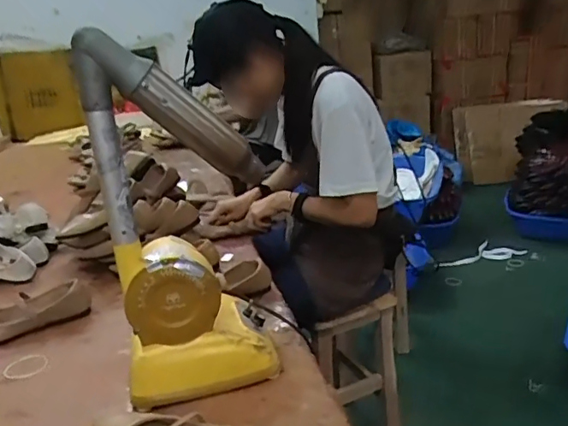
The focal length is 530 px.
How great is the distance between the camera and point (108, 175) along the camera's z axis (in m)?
0.66

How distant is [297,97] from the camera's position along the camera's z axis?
44.18 inches

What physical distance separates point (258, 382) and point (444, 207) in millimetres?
2129

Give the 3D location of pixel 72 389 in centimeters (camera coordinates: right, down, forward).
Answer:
(-32.1, 26.8, 80.0)

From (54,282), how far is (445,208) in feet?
6.56

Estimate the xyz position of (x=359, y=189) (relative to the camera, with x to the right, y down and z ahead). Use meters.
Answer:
(0.158, -0.049, 1.099)

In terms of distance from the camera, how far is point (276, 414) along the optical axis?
0.69 meters

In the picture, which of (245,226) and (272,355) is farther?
(245,226)

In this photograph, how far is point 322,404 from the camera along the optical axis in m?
0.70

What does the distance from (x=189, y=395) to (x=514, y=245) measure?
2.23 m

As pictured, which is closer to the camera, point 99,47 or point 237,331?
point 99,47

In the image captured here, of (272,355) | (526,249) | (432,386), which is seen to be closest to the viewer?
(272,355)

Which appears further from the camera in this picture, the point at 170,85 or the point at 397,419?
the point at 397,419

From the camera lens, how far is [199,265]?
2.306 feet

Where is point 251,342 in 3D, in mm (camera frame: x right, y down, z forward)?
(-47, 185, 753)

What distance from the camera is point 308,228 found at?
4.041ft

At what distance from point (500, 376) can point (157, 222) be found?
1215 mm

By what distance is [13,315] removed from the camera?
3.067 ft

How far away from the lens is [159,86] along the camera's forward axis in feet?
2.11

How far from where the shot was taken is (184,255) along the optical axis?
2.301ft

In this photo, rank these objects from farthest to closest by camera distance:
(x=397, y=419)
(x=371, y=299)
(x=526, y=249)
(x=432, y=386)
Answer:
(x=526, y=249) → (x=432, y=386) → (x=397, y=419) → (x=371, y=299)

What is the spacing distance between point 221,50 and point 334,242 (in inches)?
20.16

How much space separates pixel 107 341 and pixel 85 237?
0.32 meters
